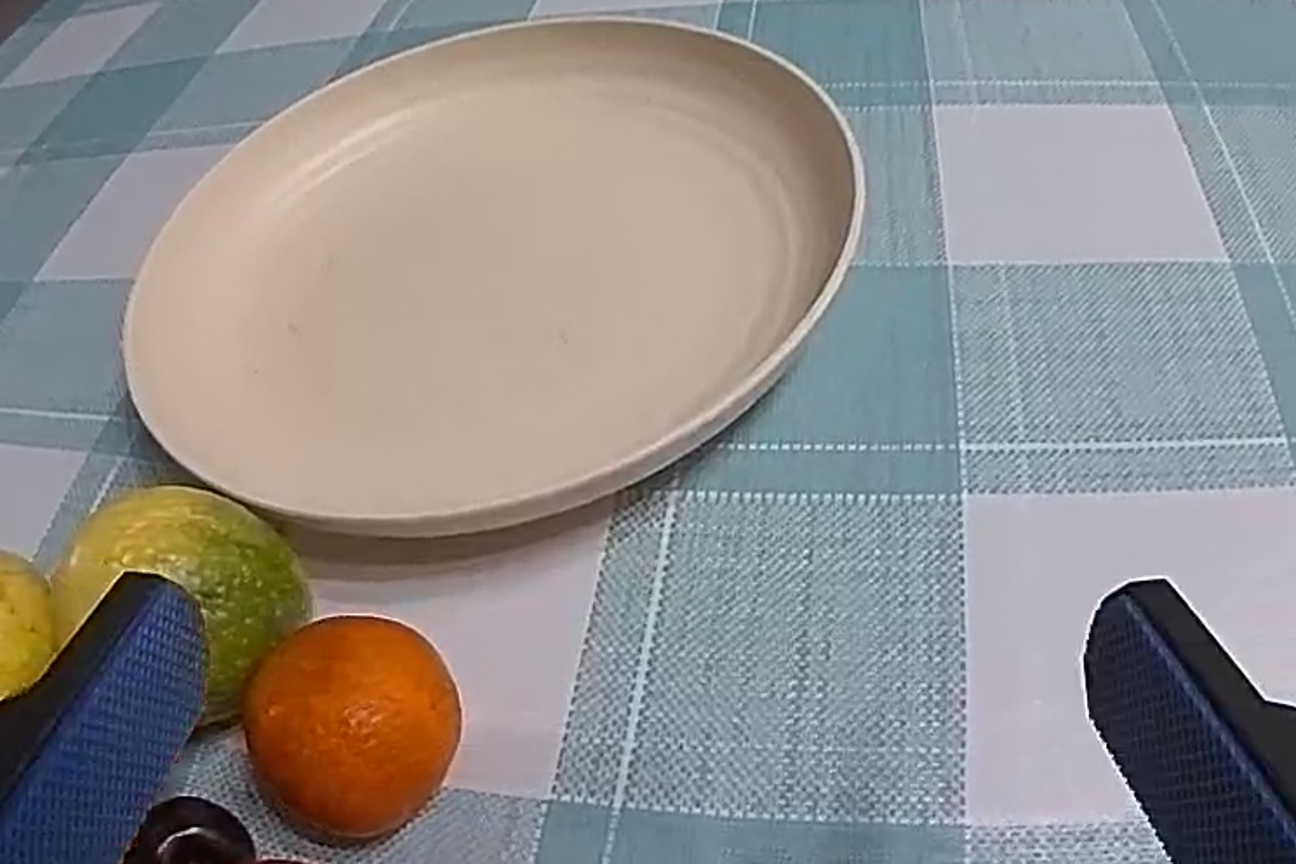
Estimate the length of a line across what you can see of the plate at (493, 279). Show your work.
Physical span ~ 20.8 cm
Opposite edges: (136, 411), (854, 145)
Span in the image = sqrt((854 - 136)**2 + (411 - 145)**2) = 766 px
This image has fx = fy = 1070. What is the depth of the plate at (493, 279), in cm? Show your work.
Distance = focal length * physical span / span in the image = 1070 * 20.8 / 766 = 29.1 cm
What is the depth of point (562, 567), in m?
0.24
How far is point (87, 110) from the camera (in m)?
0.46
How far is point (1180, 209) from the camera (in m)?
0.29
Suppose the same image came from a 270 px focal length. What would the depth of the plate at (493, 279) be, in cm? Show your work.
Distance = focal length * physical span / span in the image = 270 * 20.8 / 766 = 7.3 cm
